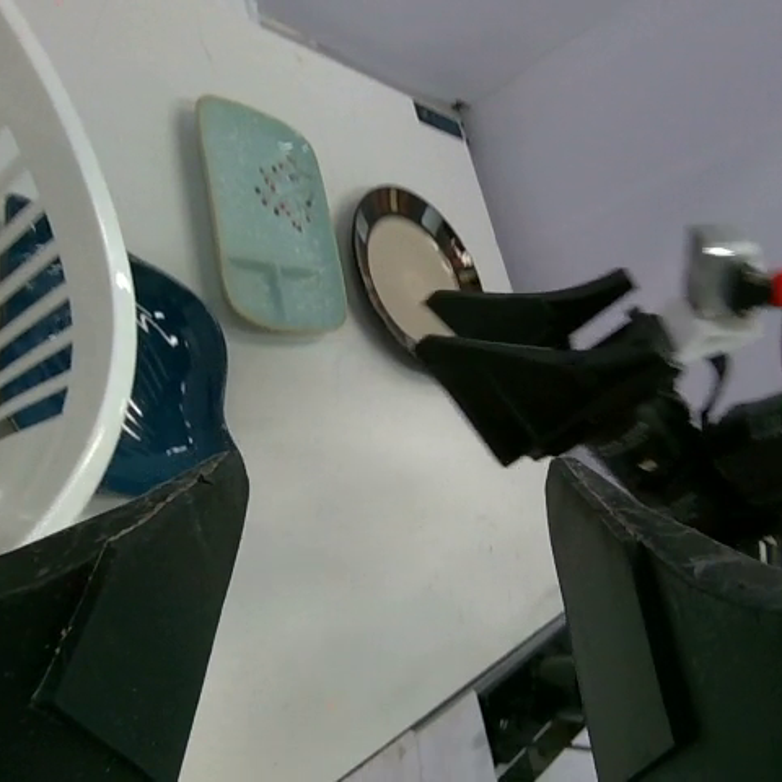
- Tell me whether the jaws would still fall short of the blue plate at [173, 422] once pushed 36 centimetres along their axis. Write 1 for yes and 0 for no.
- 0
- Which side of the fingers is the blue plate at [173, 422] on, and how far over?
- It comes to 16.2 centimetres to the left.
